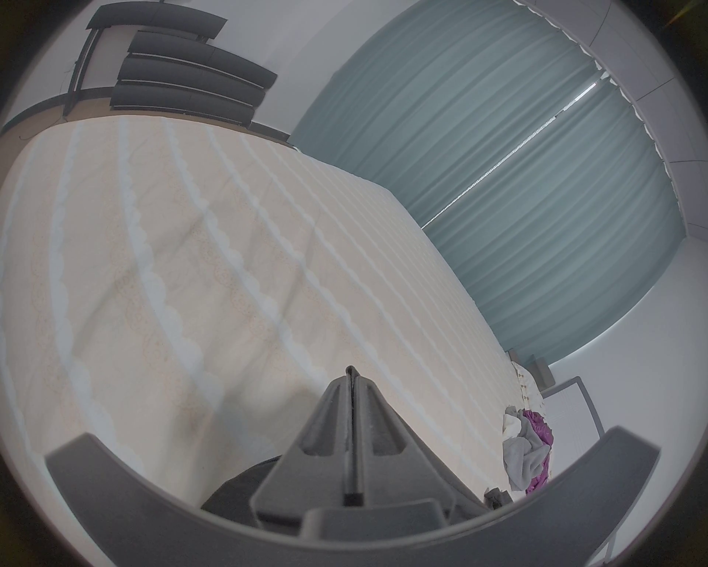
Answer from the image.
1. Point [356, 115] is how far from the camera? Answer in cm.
132 centimetres.
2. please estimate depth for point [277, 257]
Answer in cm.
21 centimetres.
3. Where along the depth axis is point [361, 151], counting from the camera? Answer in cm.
141 centimetres.
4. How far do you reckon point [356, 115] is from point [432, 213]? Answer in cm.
108 centimetres.
